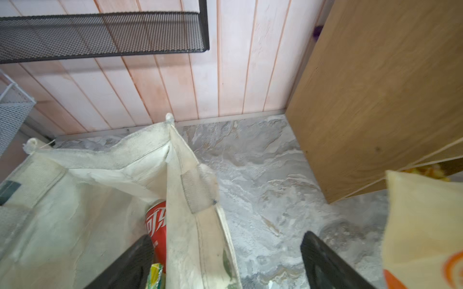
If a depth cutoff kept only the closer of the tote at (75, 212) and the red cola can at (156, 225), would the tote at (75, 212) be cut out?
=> no
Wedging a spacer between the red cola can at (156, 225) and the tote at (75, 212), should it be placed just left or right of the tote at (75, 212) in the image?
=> right
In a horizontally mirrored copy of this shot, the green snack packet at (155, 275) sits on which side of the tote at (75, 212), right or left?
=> left
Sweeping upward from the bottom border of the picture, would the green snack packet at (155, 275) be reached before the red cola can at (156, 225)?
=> yes
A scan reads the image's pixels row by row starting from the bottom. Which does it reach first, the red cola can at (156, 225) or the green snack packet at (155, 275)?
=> the green snack packet
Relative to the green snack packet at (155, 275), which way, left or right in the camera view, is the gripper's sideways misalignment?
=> right
